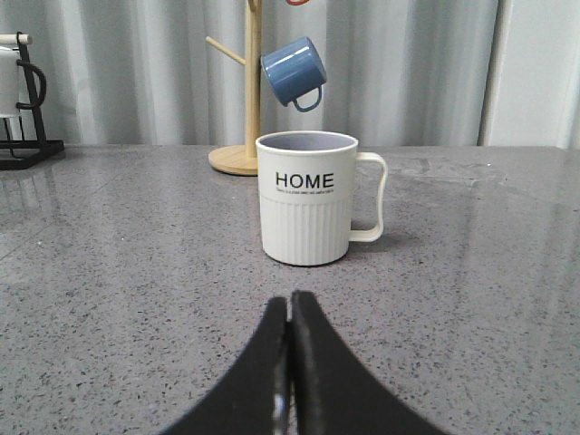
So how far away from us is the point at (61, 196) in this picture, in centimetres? 52.0 cm
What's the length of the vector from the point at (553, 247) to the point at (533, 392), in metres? 0.203 m
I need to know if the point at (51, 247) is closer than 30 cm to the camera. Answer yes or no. No
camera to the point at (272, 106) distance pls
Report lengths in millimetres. 773 mm
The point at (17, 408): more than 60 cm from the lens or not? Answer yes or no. No
